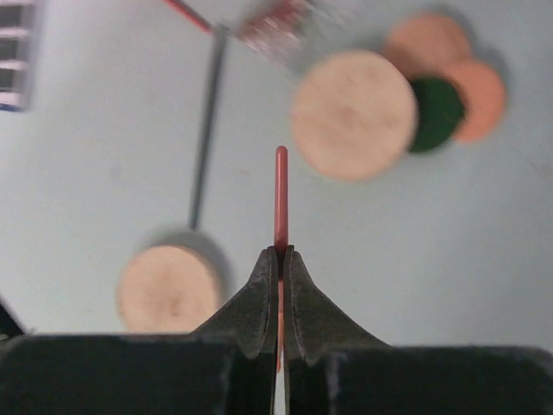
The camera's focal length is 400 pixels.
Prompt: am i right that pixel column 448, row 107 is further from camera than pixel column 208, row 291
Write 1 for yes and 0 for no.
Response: 0

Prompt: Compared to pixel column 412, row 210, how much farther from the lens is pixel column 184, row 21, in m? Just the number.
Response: 0.046

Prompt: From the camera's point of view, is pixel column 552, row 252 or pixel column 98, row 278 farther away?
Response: pixel column 98, row 278

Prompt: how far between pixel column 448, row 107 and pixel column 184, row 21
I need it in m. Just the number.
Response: 0.218

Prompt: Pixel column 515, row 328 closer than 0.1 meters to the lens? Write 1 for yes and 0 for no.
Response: 0

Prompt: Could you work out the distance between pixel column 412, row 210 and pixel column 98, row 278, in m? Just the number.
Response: 0.266

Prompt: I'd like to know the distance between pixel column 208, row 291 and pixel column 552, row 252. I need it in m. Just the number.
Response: 0.244

